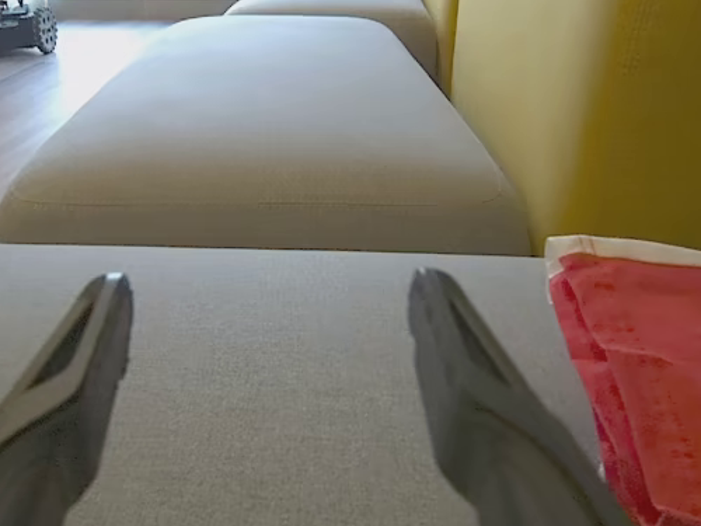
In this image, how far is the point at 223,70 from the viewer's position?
1.073m

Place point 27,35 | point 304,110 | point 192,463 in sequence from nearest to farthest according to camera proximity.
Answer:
point 192,463 < point 304,110 < point 27,35

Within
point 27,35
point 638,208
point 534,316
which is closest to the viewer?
point 534,316

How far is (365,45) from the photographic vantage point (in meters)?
1.311

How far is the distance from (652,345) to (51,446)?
247 millimetres

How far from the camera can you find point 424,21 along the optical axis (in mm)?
1841

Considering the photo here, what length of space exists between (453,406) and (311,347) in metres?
0.286

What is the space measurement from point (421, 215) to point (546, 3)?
28.2 centimetres

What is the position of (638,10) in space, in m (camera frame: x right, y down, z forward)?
(0.237, -0.209, 0.595)

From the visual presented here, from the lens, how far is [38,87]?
2.423 m

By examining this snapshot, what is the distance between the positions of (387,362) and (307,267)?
12.3 centimetres

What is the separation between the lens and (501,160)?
3.060 feet

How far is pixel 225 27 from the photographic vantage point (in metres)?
1.434

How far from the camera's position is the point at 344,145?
30.55 inches

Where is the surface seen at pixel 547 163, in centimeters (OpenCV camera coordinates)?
(19.8, -10.2, 73.0)

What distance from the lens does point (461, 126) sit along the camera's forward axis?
2.930 feet

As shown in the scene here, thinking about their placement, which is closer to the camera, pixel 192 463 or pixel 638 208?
pixel 192 463

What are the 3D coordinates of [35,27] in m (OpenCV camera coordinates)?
(-1.398, -1.051, 2.885)

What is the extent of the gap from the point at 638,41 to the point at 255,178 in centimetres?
36.5

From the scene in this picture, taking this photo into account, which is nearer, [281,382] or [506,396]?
[506,396]

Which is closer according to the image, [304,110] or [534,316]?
[534,316]

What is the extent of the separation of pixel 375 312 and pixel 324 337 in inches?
1.70

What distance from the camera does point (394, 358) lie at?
36.6cm
